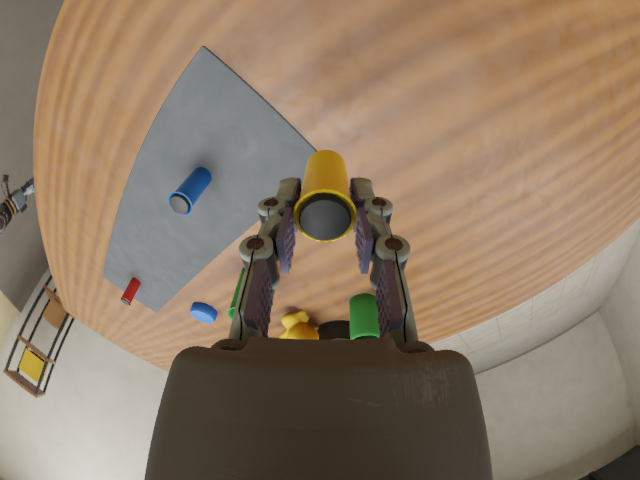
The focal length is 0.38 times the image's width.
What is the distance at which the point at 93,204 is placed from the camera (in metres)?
0.31

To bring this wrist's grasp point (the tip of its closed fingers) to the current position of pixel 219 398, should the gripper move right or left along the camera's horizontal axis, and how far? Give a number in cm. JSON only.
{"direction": "left", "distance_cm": 2.4}

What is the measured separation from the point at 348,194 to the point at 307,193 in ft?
0.08

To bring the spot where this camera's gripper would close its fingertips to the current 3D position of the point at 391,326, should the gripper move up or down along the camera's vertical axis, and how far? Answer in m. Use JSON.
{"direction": "down", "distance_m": 0.047}

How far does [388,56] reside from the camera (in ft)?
0.59

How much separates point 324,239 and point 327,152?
0.07m

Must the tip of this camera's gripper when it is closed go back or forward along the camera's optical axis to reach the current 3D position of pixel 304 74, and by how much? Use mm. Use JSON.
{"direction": "forward", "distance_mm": 60}

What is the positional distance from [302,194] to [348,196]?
2.4 cm

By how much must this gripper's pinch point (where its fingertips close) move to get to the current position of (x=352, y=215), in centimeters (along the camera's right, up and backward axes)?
(1.3, -0.6, 2.0)

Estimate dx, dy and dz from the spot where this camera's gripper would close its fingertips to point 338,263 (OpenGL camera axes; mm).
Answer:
(26, -56, -245)

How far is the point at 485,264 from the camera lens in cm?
37.5

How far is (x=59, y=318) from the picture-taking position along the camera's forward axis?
121.2 centimetres

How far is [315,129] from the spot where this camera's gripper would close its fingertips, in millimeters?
142

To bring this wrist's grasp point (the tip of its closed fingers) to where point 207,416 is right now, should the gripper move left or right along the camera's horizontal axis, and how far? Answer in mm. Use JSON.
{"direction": "left", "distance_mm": 26}

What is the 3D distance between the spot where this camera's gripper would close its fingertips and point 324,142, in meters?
0.14

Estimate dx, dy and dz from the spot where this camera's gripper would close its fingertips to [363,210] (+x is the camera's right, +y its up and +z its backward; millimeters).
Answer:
(18, -4, 22)

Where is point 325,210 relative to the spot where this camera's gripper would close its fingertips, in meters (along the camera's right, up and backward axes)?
(-0.001, -0.005, 0.026)

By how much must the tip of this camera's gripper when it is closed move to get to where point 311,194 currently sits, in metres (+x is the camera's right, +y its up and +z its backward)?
(-0.007, 0.003, 0.028)

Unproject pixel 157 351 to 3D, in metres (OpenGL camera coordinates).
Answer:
(-0.810, -0.556, -0.920)

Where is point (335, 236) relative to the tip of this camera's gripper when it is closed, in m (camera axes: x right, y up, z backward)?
(0.005, -0.017, 0.016)
